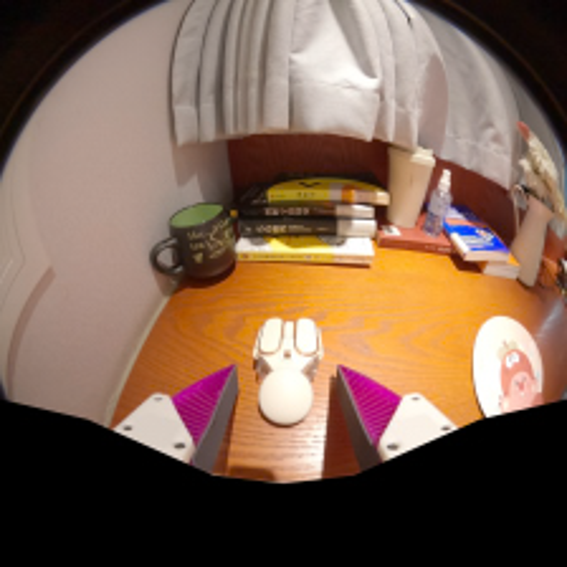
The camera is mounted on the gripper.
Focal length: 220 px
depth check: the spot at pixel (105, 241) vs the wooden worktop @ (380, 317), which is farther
the wooden worktop @ (380, 317)
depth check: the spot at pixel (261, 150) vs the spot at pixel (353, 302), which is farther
the spot at pixel (261, 150)
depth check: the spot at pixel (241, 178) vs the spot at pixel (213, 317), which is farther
the spot at pixel (241, 178)
